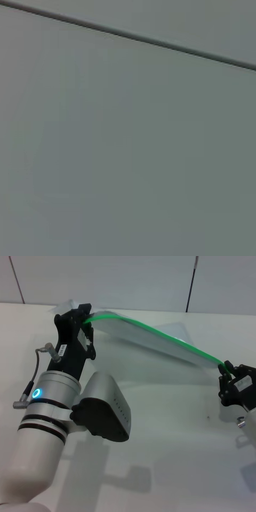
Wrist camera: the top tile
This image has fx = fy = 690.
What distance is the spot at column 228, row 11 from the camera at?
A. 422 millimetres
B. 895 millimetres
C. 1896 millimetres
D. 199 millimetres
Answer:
A
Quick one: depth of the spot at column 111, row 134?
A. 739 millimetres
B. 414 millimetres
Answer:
B
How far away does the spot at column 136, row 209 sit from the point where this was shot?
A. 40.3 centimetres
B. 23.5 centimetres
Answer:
A
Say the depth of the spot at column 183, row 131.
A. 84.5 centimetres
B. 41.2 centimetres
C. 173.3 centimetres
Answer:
B
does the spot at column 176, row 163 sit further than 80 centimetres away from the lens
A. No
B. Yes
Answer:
A
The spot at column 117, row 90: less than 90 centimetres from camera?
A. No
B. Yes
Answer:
B
